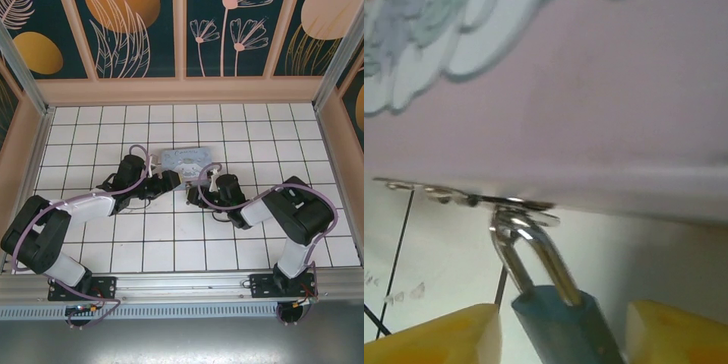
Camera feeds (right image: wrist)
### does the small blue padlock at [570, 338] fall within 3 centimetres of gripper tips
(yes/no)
yes

